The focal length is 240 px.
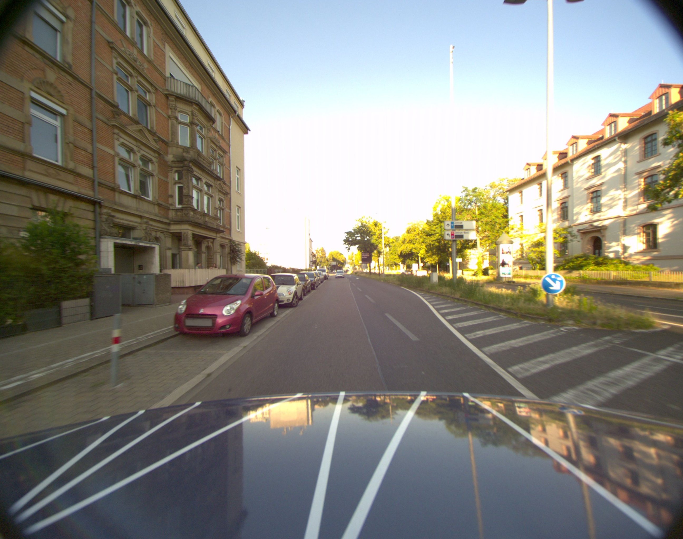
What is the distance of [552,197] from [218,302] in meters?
39.3

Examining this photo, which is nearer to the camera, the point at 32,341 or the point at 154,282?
the point at 32,341

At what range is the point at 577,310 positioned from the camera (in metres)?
6.75

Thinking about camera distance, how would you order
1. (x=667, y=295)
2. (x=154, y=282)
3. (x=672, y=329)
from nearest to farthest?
(x=672, y=329) → (x=154, y=282) → (x=667, y=295)

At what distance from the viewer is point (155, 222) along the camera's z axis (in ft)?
42.3

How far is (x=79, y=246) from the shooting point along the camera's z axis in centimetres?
631

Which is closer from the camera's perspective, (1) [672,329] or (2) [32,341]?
(2) [32,341]

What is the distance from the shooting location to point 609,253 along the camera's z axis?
76.2 feet

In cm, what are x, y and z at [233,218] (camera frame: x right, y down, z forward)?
(-994, -484, 2176)

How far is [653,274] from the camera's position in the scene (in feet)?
57.8

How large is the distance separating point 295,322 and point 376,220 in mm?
30547

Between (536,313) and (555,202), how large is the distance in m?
32.6

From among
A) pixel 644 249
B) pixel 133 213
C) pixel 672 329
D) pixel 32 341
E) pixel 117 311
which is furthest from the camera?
pixel 644 249

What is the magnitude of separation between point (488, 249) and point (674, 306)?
35.9 m

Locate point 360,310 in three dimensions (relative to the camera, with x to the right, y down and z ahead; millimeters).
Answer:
(710, 1553, 9759)

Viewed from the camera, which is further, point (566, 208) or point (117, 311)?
point (566, 208)

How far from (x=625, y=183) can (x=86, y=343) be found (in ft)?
122

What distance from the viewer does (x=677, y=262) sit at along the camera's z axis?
18.7m

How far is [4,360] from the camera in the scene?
4.27m

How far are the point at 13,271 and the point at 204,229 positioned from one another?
34.6 feet

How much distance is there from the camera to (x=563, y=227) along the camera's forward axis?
93.4ft

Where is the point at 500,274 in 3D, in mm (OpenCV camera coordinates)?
(16973, 305, 25810)

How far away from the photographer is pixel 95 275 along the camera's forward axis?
673cm
